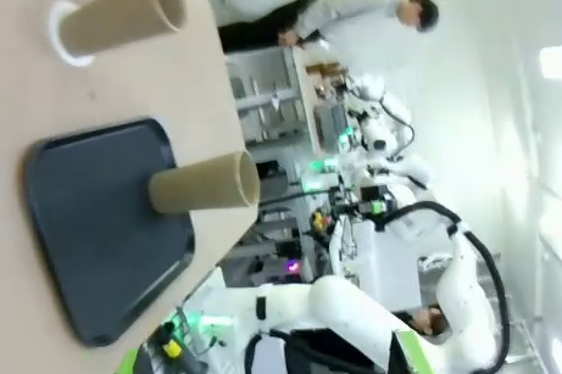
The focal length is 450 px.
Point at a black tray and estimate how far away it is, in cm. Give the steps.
Location: (113, 252)
Endpoints: (87, 131), (137, 317)
Apparent size = √((137 − 87)² + (317 − 131)²) = 193 px
True size ≈ 26.3 cm
Distance from the camera = focal length × true size ÷ apparent size = 450 × 26.3 ÷ 193 = 61.3 cm
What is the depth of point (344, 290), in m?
0.925
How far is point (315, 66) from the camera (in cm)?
246.5
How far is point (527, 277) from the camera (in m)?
3.774
